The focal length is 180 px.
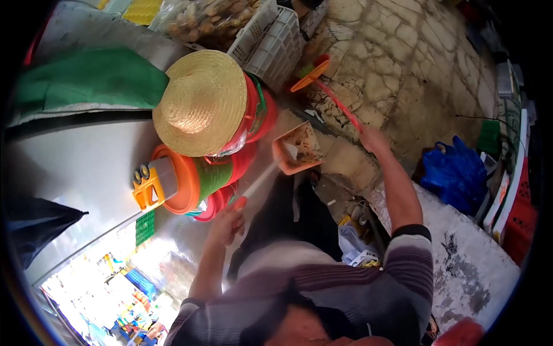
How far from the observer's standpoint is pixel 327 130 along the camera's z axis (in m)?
1.049

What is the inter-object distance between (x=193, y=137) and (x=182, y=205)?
329 mm

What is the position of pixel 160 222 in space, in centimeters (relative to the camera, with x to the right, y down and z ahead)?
(-136.7, 68.2, 175.7)

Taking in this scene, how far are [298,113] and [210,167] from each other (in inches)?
25.85

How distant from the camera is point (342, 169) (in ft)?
3.588

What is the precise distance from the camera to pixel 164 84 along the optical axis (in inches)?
16.35

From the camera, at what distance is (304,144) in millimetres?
1042

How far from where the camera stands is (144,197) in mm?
575

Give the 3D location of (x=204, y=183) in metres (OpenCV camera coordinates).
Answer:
(-0.268, 0.067, 0.661)

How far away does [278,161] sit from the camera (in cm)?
89.4

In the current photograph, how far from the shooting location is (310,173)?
4.130ft

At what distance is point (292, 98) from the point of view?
1112 millimetres

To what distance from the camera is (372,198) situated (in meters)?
0.986

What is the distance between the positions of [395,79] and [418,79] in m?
0.247

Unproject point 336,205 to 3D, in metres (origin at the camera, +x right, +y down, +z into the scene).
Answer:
(0.508, 0.304, 1.319)

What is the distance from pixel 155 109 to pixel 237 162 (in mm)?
516

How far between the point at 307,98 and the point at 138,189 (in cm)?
111.4
